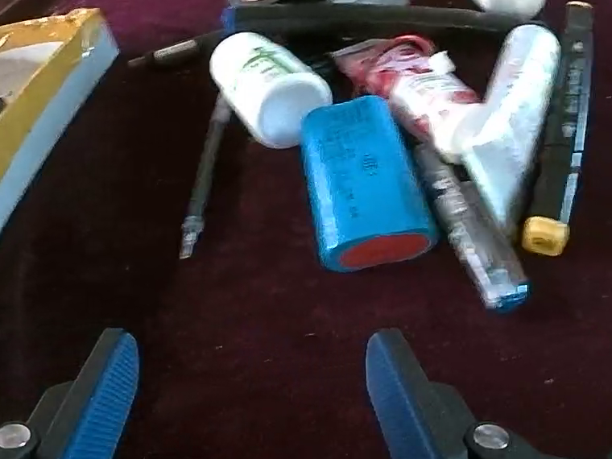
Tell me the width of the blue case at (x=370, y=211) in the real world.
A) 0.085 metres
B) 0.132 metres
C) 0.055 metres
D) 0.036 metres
D) 0.036 metres
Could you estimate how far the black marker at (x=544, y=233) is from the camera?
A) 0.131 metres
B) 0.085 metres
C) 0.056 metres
A) 0.131 metres
